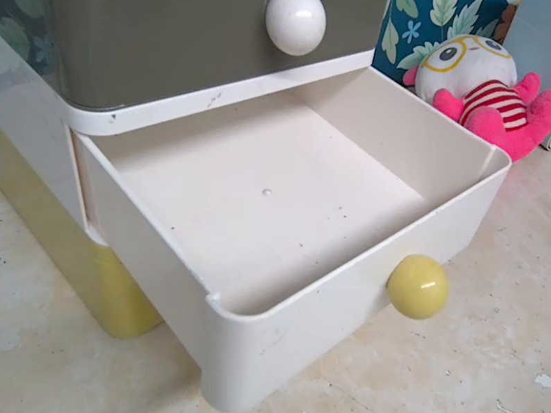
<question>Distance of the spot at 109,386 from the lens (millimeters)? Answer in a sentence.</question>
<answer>The spot at 109,386 is at a depth of 275 mm.</answer>
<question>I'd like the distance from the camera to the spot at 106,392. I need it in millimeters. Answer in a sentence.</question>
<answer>The depth of the spot at 106,392 is 272 mm.</answer>
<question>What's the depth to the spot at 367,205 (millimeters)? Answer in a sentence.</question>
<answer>In camera coordinates, the spot at 367,205 has a depth of 300 mm.</answer>
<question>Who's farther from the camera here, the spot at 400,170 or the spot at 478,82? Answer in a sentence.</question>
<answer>Out of the spot at 400,170 and the spot at 478,82, the one further from the camera is the spot at 478,82.</answer>
